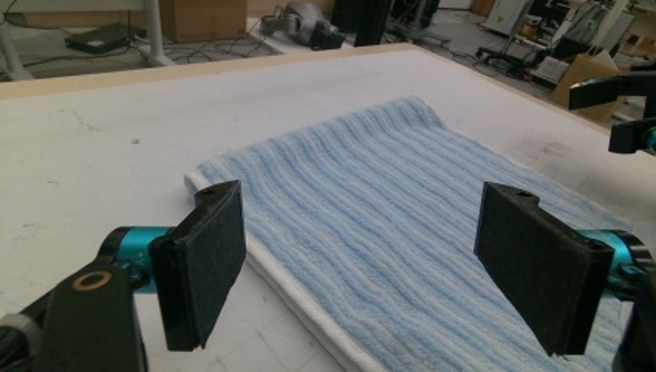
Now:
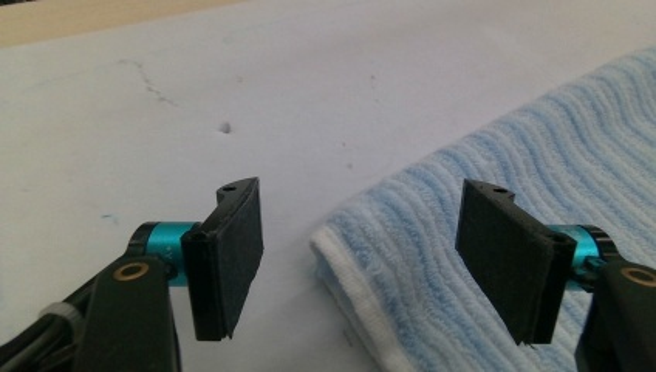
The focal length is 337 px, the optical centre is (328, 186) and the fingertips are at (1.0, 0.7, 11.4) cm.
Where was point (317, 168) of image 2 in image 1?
[196, 158]
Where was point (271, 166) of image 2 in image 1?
[166, 158]
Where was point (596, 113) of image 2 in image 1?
[363, 125]
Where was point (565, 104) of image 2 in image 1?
[344, 120]
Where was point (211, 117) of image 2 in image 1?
[125, 136]
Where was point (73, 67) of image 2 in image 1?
[23, 113]
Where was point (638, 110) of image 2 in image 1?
[391, 126]
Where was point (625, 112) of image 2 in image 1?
[382, 126]
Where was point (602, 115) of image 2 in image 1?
[367, 126]
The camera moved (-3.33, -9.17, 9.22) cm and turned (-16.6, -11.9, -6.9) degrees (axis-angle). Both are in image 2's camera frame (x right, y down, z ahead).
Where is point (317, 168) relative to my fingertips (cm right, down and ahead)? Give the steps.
Match in image 1: (196, 158)
Lens distortion: small
With the camera's turn undone = (196, 158) rotated by (16.6, 11.9, 6.9) degrees = (276, 47)
Parallax in y = 47 - 168 = -121 px
Pixels from centre = 47 - 186 = -139 px
Depth = (focal length * move down - pixels from centre * move ahead) / parallax = (337 * (-9.17) - (-139) * 9.22) / (-121) = (-3090.29 - (-1281.58)) / (-121) = -1808.71 / (-121) = 14.9 cm
Right of the camera = (x - centre x) * depth / focal length = (317 - 328) * 14.9 / 337 = -0.5 cm
Down from the camera = (y - centre y) * depth / focal length = (168 - 186) * 14.9 / 337 = -0.8 cm
Offset = (right, down, depth) - fingertips = (-0.5, -0.8, 14.9) - (1.0, 0.7, 11.4) = (-1.5, -1.5, 3.5) cm
Between the fingers? no
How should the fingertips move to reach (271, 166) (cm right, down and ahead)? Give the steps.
Match in image 1: (166, 158)
Lens distortion: small
With the camera's turn undone = (166, 158) rotated by (16.6, 11.9, 6.9) degrees = (247, 45)
Parallax in y = 45 - 166 = -121 px
Pixels from centre = 45 - 186 = -141 px
Depth = (focal length * move down - pixels from centre * move ahead) / parallax = (337 * (-9.17) - (-141) * 9.22) / (-121) = (-3090.29 - (-1300.02)) / (-121) = -1790.27 / (-121) = 14.8 cm
Right of the camera = (x - centre x) * depth / focal length = (271 - 328) * 14.8 / 337 = -2.5 cm
Down from the camera = (y - centre y) * depth / focal length = (166 - 186) * 14.8 / 337 = -0.9 cm
Offset = (right, down, depth) - fingertips = (-2.5, -0.9, 14.8) - (1.0, 0.7, 11.4) = (-3.5, -1.6, 3.4) cm
Between the fingers? no
